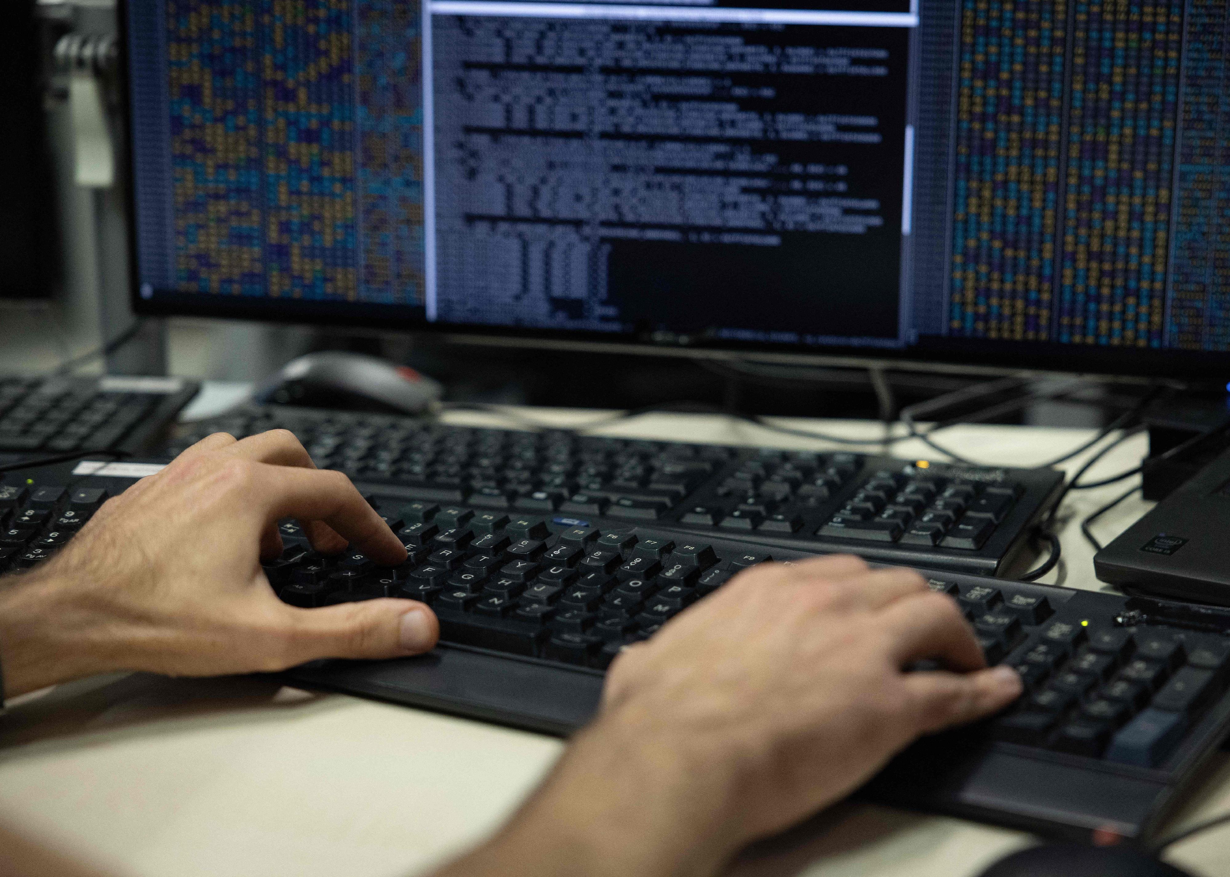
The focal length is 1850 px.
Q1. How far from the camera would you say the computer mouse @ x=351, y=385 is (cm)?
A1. 105.5

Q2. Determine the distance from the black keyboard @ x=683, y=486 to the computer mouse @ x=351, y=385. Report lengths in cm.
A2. 27.6

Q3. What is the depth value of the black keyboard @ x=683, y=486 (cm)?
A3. 85.4

